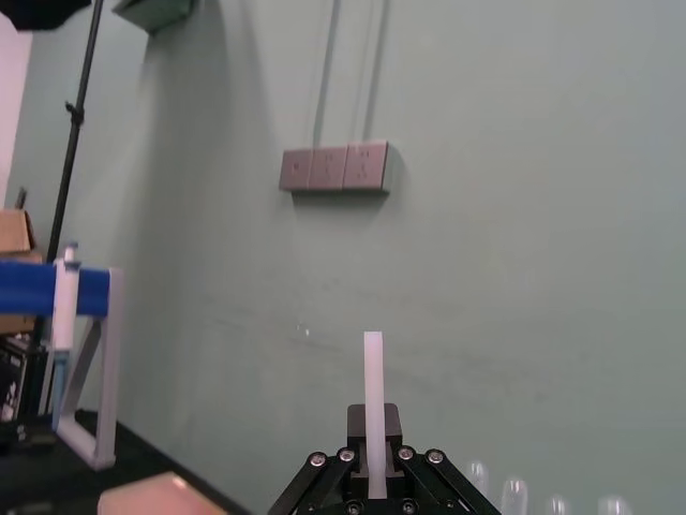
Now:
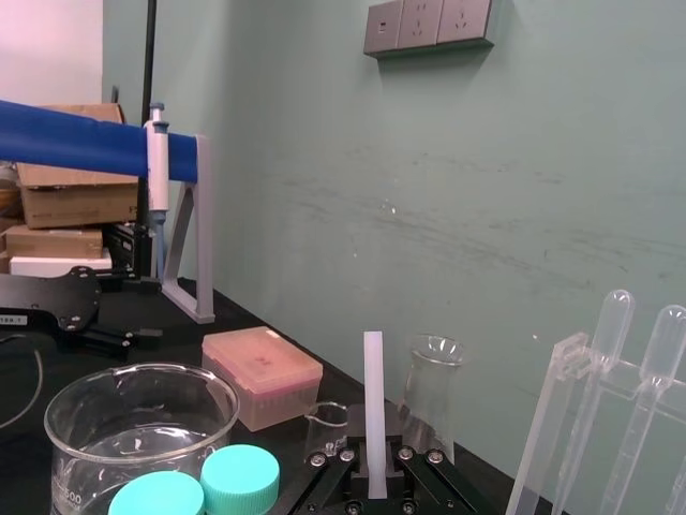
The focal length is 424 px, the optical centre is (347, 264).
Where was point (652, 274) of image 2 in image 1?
[531, 396]
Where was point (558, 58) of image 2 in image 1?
[441, 209]
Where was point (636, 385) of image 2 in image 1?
out of view
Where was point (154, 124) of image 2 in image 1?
[66, 264]
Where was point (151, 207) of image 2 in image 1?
[54, 345]
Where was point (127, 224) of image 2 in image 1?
[18, 336]
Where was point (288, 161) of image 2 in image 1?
[205, 279]
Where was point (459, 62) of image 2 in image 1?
[362, 204]
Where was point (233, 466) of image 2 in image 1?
out of view
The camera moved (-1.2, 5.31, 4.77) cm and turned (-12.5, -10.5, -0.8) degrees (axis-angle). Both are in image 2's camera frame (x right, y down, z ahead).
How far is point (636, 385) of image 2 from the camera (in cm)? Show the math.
Same point in image 1: out of view, so can't triangulate
Depth by eye ≈ 20.2 cm
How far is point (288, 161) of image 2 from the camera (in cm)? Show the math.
Same point in image 1: (205, 279)
Lens distortion: small
With the camera's turn undone = (205, 279) rotated by (12.5, 10.5, 0.8) degrees = (286, 185)
Parallax in y = 185 − 161 = 24 px
Pixels from centre = 185 − 264 = -79 px
Depth = (focal length × move down − pixels from centre × move ahead) / parallax = (424 × 5.31 − (-79) × 4.77) / 24 = (2251.44 − (-376.83)) / 24 = 2628.27 / 24 = 109.5 cm
